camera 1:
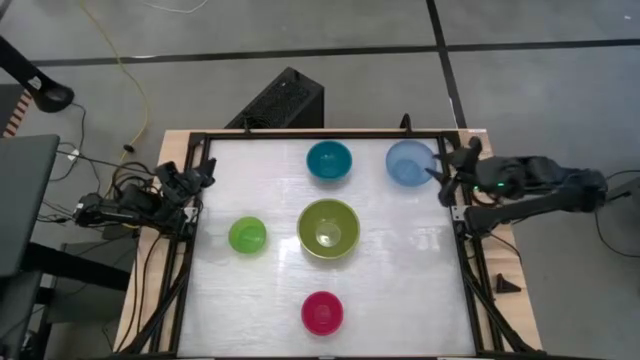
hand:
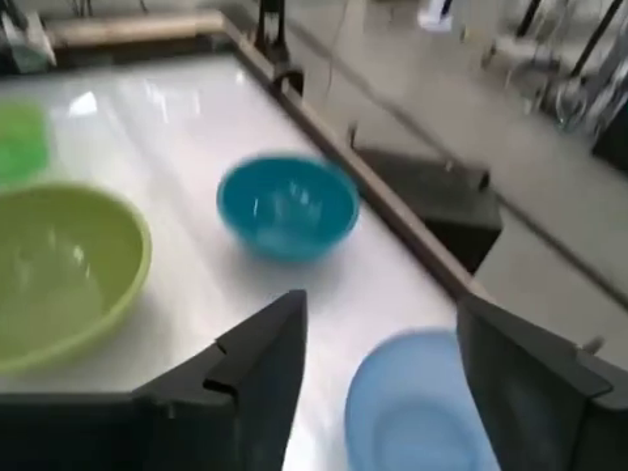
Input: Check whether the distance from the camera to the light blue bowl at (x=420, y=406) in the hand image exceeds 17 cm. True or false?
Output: True
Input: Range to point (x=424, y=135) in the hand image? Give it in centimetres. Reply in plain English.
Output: The depth of point (x=424, y=135) in the hand image is 237.4 cm.
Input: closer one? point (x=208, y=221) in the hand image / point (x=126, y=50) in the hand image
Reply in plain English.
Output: Between point (x=126, y=50) in the hand image and point (x=208, y=221) in the hand image, the nearer to the camera turns out to be point (x=208, y=221) in the hand image.
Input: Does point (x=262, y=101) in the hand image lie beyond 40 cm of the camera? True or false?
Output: True
